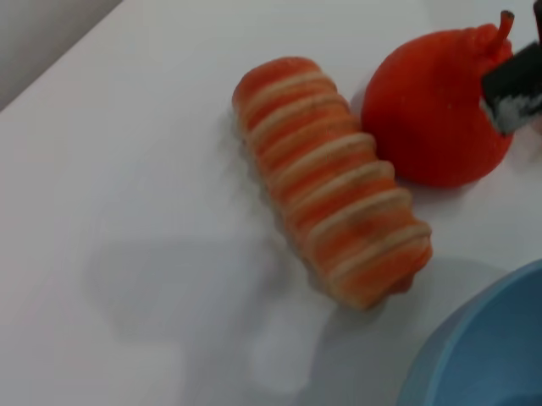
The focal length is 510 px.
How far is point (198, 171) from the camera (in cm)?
29.4
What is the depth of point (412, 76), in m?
0.259
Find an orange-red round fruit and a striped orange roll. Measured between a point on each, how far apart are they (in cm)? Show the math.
Orange-red round fruit: at (436, 106), depth ≈ 25.1 cm
Striped orange roll: at (331, 216), depth ≈ 24.3 cm
Gap in the image plane ≈ 7.4 cm
Depth gap = 25.1 - 24.3 = 0.8 cm
Straight-line distance = √(gap in the image plane² + depth gap²) = √(7.4² + 0.8²) = 7.4 cm
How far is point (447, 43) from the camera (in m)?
0.254
